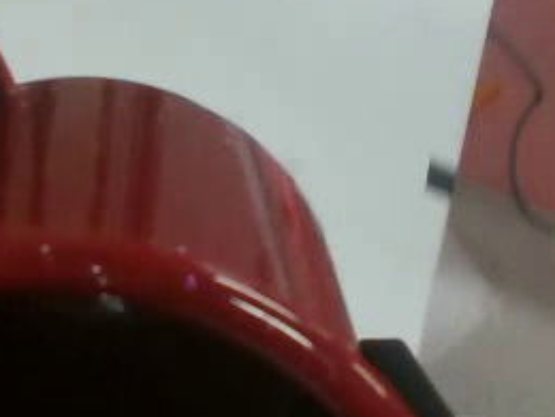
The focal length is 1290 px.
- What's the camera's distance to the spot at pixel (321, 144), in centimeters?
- About 59.8 cm from the camera.
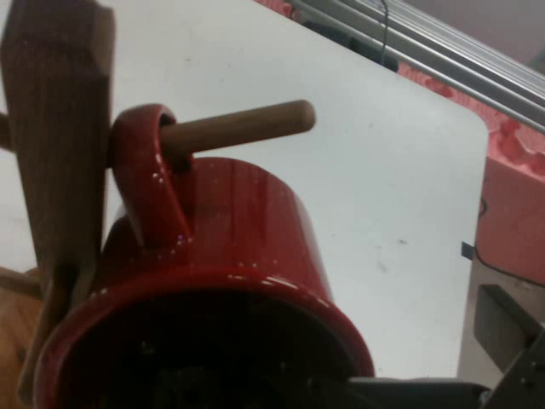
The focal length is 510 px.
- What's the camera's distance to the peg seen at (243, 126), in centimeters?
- About 13.7 cm from the camera.
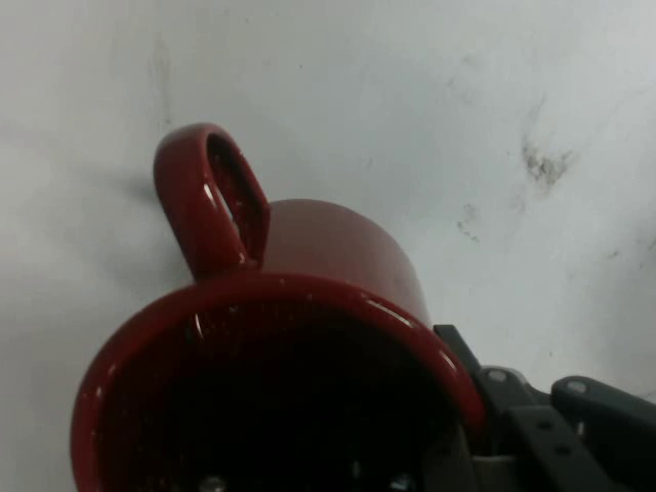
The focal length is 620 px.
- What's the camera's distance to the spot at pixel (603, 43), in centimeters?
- About 24.1 cm from the camera.
